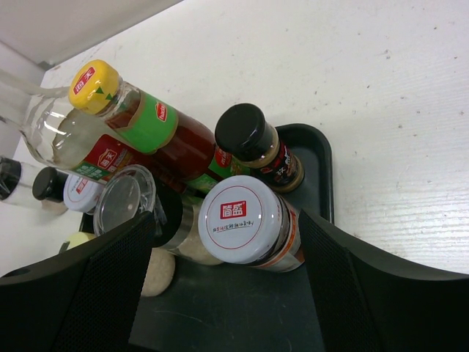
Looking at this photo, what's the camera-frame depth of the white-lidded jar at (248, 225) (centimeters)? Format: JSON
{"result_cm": 19.1}
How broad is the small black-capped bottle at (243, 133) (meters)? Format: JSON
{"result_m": 0.036}
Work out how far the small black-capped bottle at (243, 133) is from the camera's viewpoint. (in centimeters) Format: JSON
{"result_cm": 20.8}
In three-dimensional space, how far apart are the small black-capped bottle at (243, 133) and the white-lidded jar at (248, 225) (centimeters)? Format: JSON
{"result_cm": 6.5}
